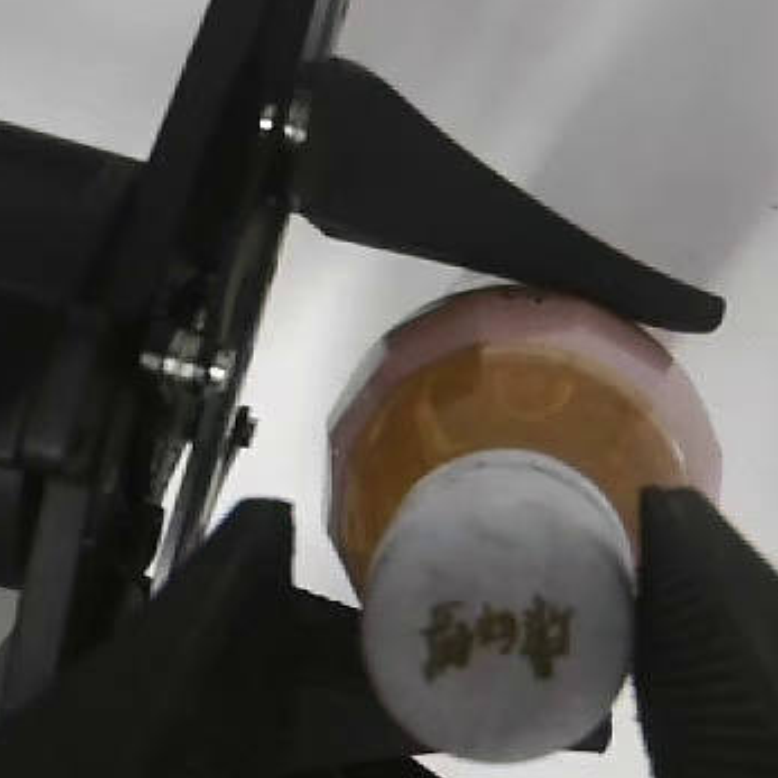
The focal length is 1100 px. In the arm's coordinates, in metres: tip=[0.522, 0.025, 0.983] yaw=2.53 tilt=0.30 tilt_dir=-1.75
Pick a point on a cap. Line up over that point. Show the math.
Cap: pixel (496, 628)
Spot straight below the gripper: (467, 575)
Gap right in the picture ≈ 0.004 m
Gap up in the picture ≈ -0.004 m
Picture right, in the arm's axes = (cos(yaw), sin(yaw)) = (cos(2.53), sin(2.53)) = (-0.819, 0.574)
Picture up, in the arm's axes = (-sin(yaw), cos(yaw)) = (-0.574, -0.819)
Move = gap right × picture right + gap up × picture up = 0.004 × (-0.819, 0.574) + (-0.004) × (-0.574, -0.819) = (-0.001, 0.006) m
New position = tip + move = (0.522, 0.025) + (-0.001, 0.006) = (0.521, 0.031) m
Length of the move = √((-0.001)² + 0.006²) = 0.006 m
Lined up before the move (within 0.02 m)? 0.006 < 0.02, so yes
